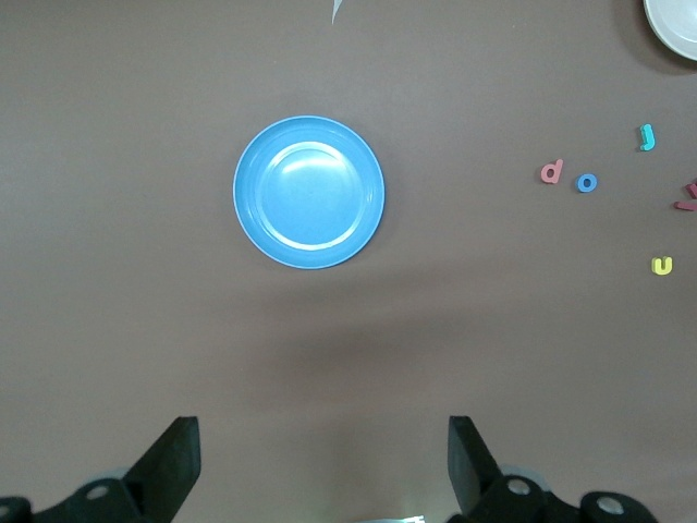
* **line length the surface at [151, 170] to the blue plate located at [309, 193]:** 216 millimeters
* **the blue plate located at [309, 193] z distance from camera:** 569 millimeters
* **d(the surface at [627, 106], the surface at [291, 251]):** 482 millimeters
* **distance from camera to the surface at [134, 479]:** 114 millimeters
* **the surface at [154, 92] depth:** 549 millimeters
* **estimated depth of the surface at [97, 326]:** 613 millimeters
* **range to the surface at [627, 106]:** 545 millimeters
